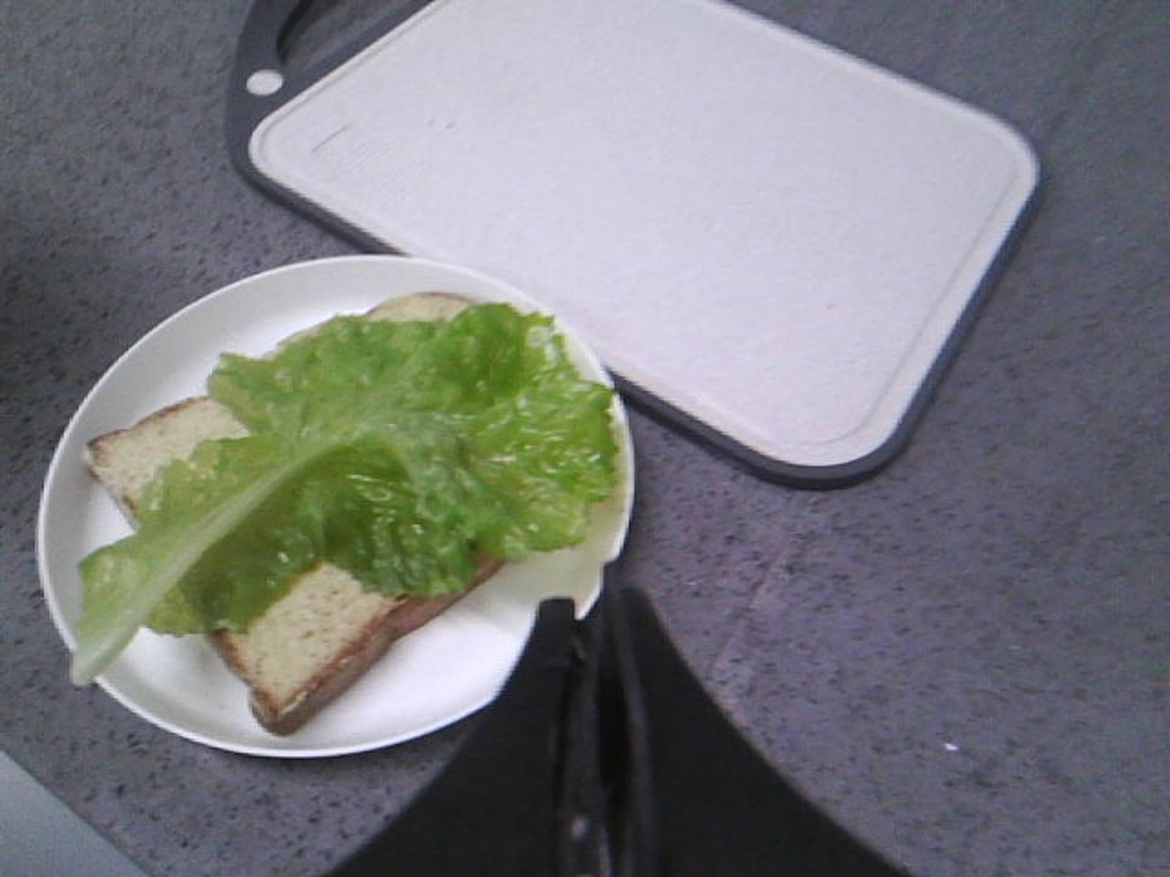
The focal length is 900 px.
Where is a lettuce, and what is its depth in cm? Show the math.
Pixel: (408, 448)
Edges: (139, 517), (609, 404)
Size in the image = sqrt((609 - 139)^2 + (517 - 404)^2) = 483 px
Actual size ≈ 14.0 cm
Distance from the camera = focal length * actual size / size in the image = 900 * 14.0 / 483 = 26.1 cm
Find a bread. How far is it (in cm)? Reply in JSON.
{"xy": [319, 638], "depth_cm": 25.3}
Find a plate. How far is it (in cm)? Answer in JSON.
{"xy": [448, 667], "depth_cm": 27.0}
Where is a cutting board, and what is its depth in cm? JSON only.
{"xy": [770, 223], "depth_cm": 39.4}
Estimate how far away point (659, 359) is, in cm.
34.6
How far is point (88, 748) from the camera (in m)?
0.256
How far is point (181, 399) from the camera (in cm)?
31.5
